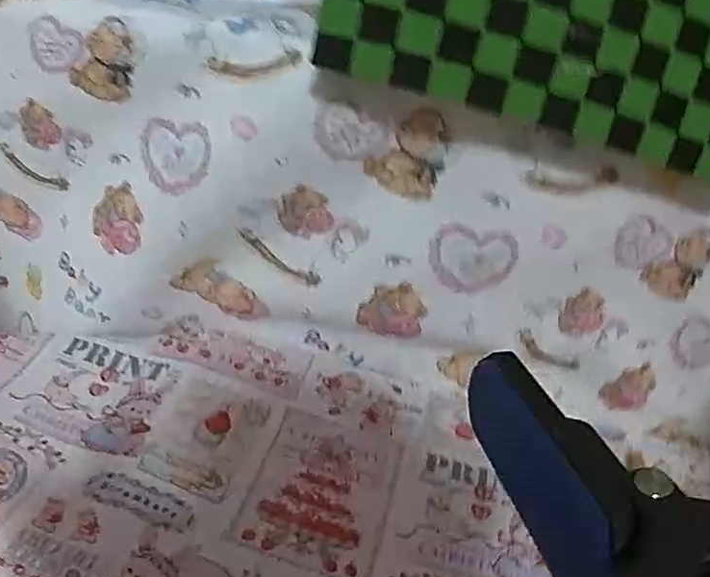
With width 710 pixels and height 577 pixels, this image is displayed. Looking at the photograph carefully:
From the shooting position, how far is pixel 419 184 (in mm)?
225

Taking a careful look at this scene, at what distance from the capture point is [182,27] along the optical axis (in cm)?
20.4

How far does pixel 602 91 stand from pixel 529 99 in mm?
26

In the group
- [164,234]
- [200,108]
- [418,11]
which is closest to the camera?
[418,11]

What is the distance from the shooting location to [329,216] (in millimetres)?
237

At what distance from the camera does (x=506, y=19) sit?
6.56 inches

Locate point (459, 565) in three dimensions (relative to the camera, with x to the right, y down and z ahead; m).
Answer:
(0.044, 0.107, 0.208)

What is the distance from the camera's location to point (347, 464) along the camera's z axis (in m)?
0.24

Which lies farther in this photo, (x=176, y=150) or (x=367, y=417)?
(x=367, y=417)

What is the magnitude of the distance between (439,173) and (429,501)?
0.13 meters

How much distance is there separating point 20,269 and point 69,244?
0.158 ft

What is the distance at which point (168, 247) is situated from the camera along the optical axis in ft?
0.82

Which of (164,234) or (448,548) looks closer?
(448,548)

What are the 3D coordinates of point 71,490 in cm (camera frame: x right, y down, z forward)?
(-10.0, 8.0, 19.5)

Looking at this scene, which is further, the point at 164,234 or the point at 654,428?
the point at 654,428

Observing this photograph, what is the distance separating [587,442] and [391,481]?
0.16m

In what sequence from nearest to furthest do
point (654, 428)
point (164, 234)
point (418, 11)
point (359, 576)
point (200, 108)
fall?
point (418, 11), point (359, 576), point (200, 108), point (164, 234), point (654, 428)

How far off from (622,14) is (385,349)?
0.573ft

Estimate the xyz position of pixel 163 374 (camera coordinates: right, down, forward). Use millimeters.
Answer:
(-83, 40, 252)

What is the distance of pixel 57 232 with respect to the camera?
262mm

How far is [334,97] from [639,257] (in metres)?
0.14

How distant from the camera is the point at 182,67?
21.1cm

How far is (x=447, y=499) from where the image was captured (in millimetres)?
234
